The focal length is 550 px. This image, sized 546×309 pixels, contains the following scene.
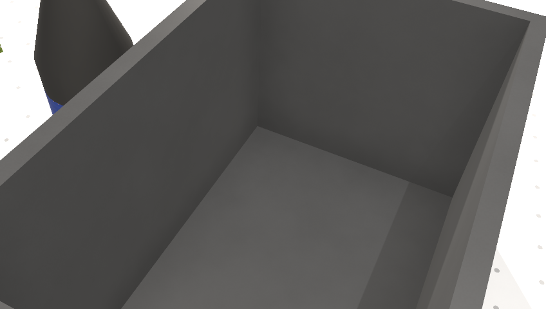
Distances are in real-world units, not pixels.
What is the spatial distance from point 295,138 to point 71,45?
0.225 metres

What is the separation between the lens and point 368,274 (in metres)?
0.395

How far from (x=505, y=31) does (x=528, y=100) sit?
0.263 ft

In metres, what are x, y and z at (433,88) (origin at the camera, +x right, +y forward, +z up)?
(0.114, 0.388, 0.047)

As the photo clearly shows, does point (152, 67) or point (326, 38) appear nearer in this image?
point (152, 67)

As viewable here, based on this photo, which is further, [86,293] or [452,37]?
[452,37]

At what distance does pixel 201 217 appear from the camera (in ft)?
1.391

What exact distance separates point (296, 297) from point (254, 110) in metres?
0.170

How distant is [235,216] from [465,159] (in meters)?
0.182

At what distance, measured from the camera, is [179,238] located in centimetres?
41.0

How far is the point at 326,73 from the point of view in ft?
1.385

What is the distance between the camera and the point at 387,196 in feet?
1.465

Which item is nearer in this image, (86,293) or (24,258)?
(24,258)

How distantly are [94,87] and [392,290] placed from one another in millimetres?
245

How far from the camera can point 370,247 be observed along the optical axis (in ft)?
1.349

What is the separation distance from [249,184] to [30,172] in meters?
0.228

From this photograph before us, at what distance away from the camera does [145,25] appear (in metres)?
0.605

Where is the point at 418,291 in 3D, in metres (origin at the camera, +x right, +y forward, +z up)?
(0.103, 0.387, -0.097)

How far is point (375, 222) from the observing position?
42.8 cm

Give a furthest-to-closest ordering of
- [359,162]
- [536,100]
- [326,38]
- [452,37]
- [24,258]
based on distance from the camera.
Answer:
1. [536,100]
2. [359,162]
3. [326,38]
4. [452,37]
5. [24,258]

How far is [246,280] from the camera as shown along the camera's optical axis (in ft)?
1.272

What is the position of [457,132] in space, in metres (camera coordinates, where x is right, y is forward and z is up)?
(0.136, 0.404, 0.016)

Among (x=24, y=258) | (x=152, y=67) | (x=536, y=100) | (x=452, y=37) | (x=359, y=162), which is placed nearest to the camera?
(x=24, y=258)
